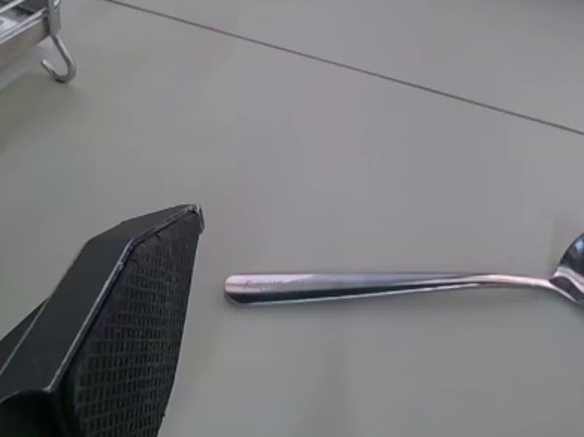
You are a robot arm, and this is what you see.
(1) distance from pixel [168, 79] to the metal spoon seen at [439, 281]? Report lengths in m. Just the number.
Solution: 0.15
(2) How much extra depth does pixel [30, 67] have over pixel [448, 319]? Report lengths in m. Just the number.
Solution: 0.06
(3) Can you tell how far the metal spoon seen at [439, 281] is from the camera? Report lengths in m. Just the number.
Solution: 0.21
(4) Guess how far pixel [168, 79] is from the lens. Report lengths in m. Just the number.
Solution: 0.27
(5) Depth check: is pixel [176, 87] in front of pixel [475, 90] from the camera's point of view?
Solution: yes
(6) How far back from the lens is pixel [215, 88]? Report lengths in m. Just the number.
Solution: 0.28
(7) How far off is pixel [269, 290] from whoever took this picture? Report lengths in m. Just the number.
Solution: 0.20
